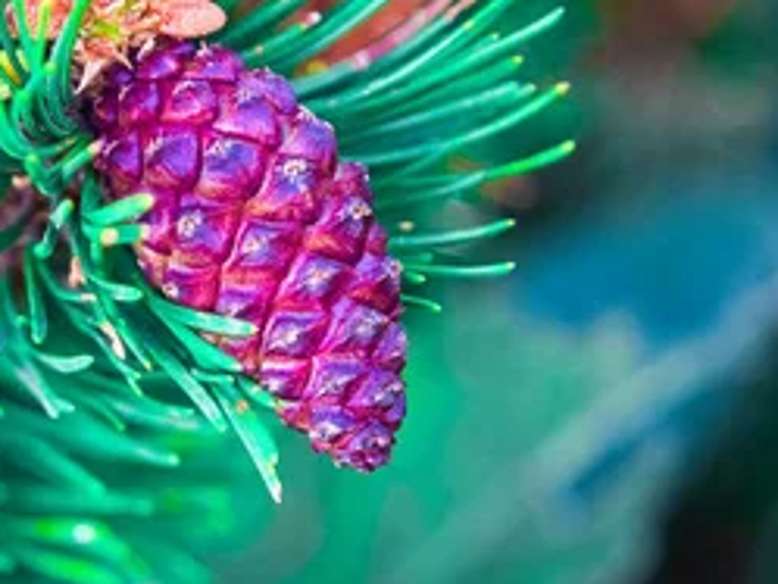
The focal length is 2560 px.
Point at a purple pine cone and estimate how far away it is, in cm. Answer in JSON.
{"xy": [264, 235], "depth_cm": 22.1}
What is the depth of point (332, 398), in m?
0.219
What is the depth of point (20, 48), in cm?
22.5
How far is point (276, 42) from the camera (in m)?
0.239
